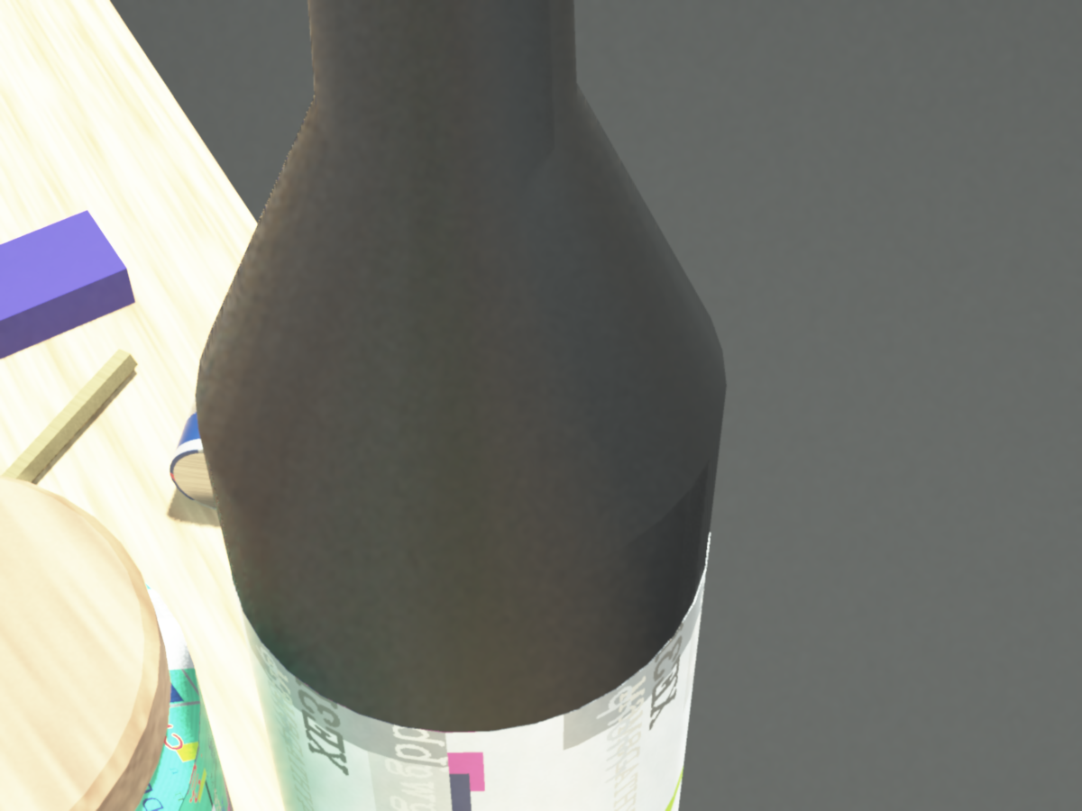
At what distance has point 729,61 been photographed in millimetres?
1538

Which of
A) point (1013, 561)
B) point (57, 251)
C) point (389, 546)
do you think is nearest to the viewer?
point (389, 546)

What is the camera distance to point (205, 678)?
44.7 cm

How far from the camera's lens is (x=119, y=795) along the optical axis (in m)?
0.27

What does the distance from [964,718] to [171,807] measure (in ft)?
3.01

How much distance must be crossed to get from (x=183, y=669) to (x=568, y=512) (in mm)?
88

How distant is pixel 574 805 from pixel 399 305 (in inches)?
4.13

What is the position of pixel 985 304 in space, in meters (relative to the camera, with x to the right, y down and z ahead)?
(0.329, -0.075, 1.357)

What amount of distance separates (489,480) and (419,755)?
6.0 centimetres

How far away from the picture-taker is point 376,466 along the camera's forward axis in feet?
0.76

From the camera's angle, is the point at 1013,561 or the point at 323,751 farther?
the point at 1013,561

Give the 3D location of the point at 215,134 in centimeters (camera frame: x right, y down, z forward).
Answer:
(-26.2, -21.9, 148.0)

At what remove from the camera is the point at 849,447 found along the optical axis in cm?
127.0

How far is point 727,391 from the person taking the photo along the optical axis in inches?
51.29

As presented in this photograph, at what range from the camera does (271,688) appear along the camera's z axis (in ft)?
0.94

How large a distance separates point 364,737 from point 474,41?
4.61 inches

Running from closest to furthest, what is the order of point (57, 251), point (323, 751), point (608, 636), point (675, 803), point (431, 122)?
point (431, 122)
point (608, 636)
point (323, 751)
point (675, 803)
point (57, 251)

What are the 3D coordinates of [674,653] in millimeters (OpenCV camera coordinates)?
(21, 38, 282)

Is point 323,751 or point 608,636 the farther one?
point 323,751

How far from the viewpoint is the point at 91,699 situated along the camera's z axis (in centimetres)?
26.9

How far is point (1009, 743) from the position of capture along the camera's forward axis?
1.12m

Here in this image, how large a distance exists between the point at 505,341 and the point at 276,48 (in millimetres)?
1376

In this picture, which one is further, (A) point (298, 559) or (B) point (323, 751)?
(B) point (323, 751)
